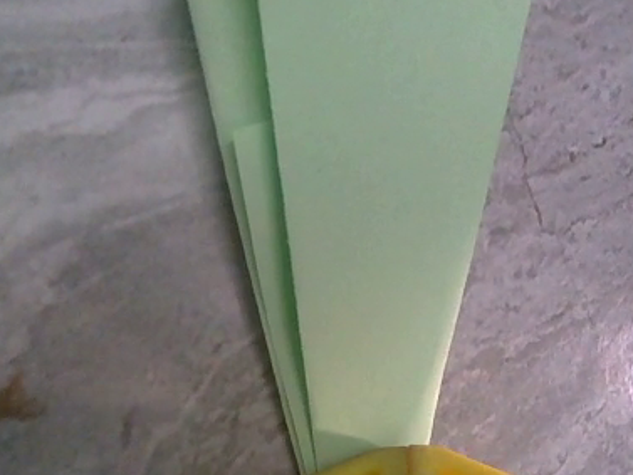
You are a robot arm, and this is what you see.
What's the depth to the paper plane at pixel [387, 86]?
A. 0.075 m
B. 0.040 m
A.
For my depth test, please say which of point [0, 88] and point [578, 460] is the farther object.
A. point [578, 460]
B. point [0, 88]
A.
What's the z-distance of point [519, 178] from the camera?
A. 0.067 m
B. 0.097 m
B.
